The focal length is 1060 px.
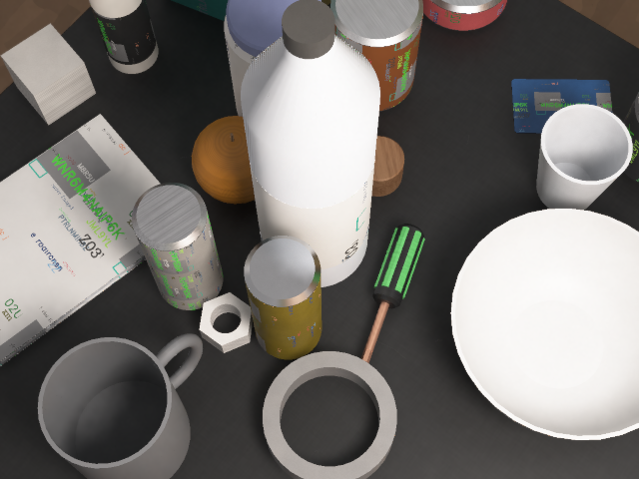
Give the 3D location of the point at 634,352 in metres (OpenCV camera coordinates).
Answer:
(0.245, 0.088, 0.825)

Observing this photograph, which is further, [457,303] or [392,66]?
[392,66]

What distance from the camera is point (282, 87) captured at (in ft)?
2.051

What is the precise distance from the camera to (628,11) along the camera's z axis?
1.765 meters

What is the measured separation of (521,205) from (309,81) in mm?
332

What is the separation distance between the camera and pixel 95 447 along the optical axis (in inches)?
31.88

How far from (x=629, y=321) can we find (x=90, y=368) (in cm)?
41.7

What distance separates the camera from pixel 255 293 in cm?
72.2

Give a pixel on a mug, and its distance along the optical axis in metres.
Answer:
[119, 408], 0.821 metres

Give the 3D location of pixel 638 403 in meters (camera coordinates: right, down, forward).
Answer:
(0.237, 0.122, 0.790)

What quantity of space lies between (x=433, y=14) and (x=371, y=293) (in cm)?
26.7

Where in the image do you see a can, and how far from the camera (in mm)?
(285, 295), 718 mm

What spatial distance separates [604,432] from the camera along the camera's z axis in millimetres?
764

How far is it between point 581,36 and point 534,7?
51 millimetres

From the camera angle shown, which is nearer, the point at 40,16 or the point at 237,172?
the point at 237,172

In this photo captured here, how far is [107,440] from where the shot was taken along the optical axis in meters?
0.812

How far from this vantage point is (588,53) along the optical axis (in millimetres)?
949

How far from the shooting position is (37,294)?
0.853 meters
